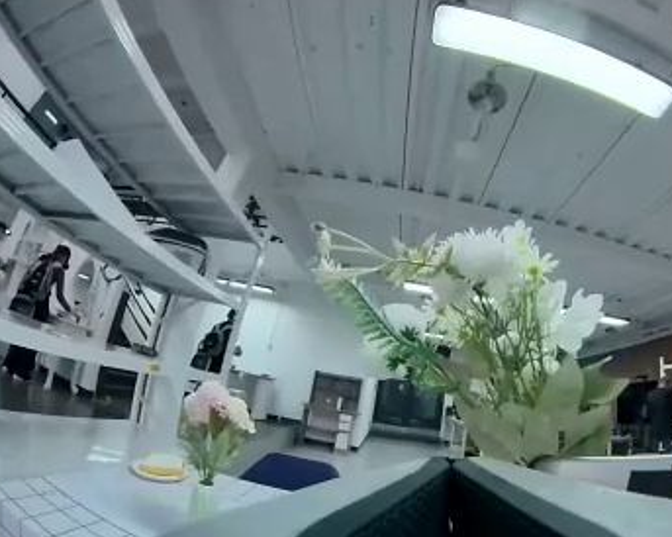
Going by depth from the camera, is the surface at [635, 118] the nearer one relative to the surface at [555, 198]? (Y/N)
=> Y.
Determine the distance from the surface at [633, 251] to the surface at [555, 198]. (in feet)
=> 4ft.
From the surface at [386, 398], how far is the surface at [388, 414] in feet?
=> 1ft.
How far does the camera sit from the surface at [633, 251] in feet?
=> 7ft.
